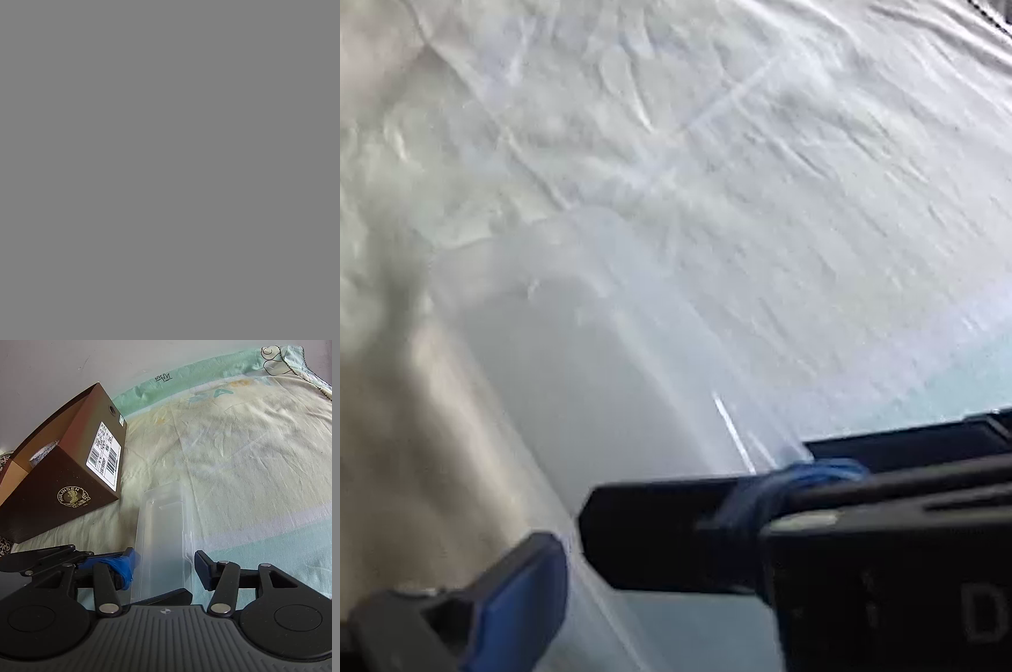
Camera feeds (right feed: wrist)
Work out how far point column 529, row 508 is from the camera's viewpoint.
18.0 cm
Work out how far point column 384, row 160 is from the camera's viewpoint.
22.7 cm
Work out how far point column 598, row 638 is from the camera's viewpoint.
16.6 cm
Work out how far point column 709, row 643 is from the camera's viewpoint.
17.1 cm
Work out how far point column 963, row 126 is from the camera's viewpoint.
31.6 cm
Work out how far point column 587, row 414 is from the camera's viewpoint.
19.8 cm
